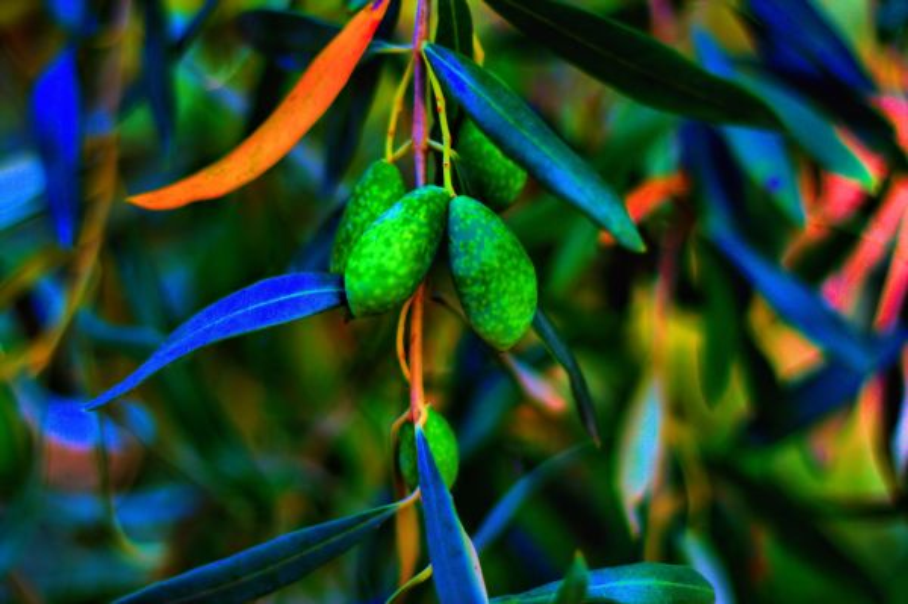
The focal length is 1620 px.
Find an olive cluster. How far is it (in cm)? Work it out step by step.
Position in the image: (416, 233)
Endpoints: (344, 218), (531, 267)
Size in pixels = sqrt((531 - 344)^2 + (267 - 218)^2) = 193 px
True size: about 2.6 cm
Depth = focal length * true size / size in pixels = 1620 * 2.6 / 193 = 21.8 cm
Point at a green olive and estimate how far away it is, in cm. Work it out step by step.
Position in the image: (491, 273)
Endpoints: (463, 196), (513, 344)
Size in pixels = sqrt((513 - 463)^2 + (344 - 196)^2) = 156 px
True size: about 2.1 cm
Depth = focal length * true size / size in pixels = 1620 * 2.1 / 156 = 21.8 cm
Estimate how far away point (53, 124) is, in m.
0.312
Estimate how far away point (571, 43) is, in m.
0.258
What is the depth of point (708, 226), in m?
0.342
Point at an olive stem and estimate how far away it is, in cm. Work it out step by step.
Position in the image: (444, 126)
Endpoints: (424, 55), (453, 196)
Size in pixels = sqrt((453 - 424)^2 + (196 - 55)^2) = 144 px
True size: about 2.1 cm
Depth = focal length * true size / size in pixels = 1620 * 2.1 / 144 = 23.6 cm
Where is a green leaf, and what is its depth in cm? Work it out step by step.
Position in the image: (531, 143)
Endpoints: (427, 44), (643, 247)
Size in pixels = sqrt((643 - 427)^2 + (247 - 44)^2) = 296 px
True size: about 4.3 cm
Depth = focal length * true size / size in pixels = 1620 * 4.3 / 296 = 23.5 cm
